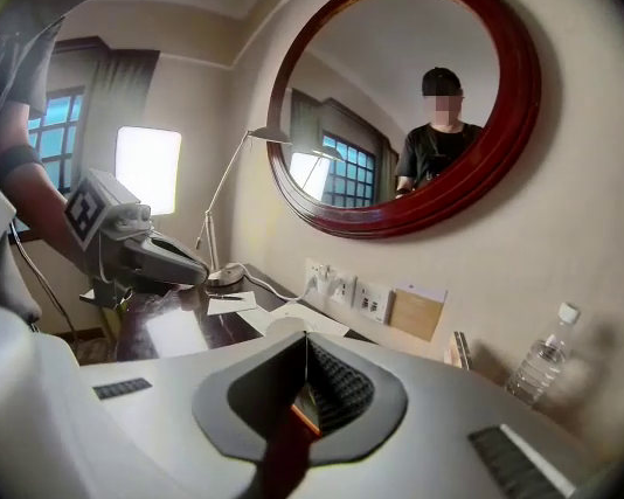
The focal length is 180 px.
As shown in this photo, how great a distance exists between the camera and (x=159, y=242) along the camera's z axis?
203mm

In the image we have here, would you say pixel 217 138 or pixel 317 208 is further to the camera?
pixel 217 138

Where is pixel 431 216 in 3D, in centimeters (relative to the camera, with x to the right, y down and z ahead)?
(20.1, -5.3, 26.0)

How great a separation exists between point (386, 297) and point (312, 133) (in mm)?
486

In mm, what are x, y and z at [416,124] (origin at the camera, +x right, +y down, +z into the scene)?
(194, -227, 253)

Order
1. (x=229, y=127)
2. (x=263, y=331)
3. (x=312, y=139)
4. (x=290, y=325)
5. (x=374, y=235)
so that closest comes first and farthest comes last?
(x=290, y=325)
(x=374, y=235)
(x=263, y=331)
(x=312, y=139)
(x=229, y=127)

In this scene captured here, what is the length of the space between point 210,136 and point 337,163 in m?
1.044

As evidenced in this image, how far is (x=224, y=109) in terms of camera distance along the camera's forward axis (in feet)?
3.122

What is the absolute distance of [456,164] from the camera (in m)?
0.217

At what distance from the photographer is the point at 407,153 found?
27.9cm

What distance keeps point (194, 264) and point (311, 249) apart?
1.233ft

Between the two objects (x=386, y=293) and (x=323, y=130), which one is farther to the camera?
(x=323, y=130)

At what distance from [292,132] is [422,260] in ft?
1.796

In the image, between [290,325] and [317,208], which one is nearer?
[290,325]

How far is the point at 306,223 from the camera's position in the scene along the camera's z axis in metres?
0.538

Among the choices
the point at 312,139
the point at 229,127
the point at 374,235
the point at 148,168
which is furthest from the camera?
the point at 229,127

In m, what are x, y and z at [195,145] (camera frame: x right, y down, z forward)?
(-0.745, -0.662, 0.891)

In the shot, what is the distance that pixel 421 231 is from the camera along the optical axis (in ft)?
0.981

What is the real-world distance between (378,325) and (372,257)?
163 mm

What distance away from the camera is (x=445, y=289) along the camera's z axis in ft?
0.902

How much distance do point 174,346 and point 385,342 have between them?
49.5 cm

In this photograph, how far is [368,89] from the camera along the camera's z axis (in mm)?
304

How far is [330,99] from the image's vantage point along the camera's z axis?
1.284ft
